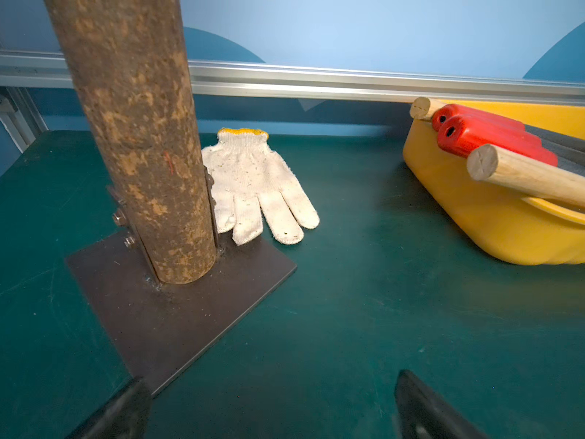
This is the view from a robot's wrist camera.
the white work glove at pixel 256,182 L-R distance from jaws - 1.6 cm to the left
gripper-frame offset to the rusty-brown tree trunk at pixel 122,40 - 5.4 cm to the left, 10.8 cm up and 4.9 cm forward
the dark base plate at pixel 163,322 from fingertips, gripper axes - 7.5 cm to the left, 3.9 cm down and 6.7 cm forward
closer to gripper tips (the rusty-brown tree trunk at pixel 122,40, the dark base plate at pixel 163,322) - the dark base plate
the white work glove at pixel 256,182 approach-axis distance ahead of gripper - 22.0 cm
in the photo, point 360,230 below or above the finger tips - above
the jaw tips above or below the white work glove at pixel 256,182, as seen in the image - below
